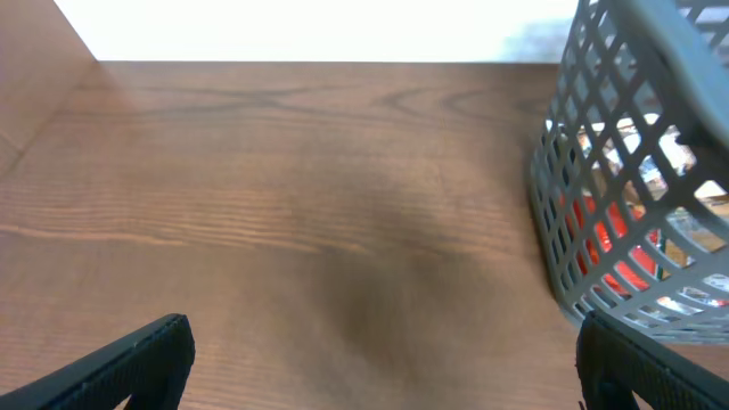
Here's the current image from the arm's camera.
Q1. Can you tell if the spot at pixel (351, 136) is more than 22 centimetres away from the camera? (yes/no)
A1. Yes.

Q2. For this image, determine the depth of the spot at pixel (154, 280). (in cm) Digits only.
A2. 41.0

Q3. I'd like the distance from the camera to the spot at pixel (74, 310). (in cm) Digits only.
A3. 39.3

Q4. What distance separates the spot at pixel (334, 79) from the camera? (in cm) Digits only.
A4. 59.9

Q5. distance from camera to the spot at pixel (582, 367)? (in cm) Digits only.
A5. 8.4

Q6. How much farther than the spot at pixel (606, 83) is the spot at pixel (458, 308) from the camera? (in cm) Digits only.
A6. 12.4

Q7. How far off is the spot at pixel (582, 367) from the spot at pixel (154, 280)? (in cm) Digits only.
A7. 43.7

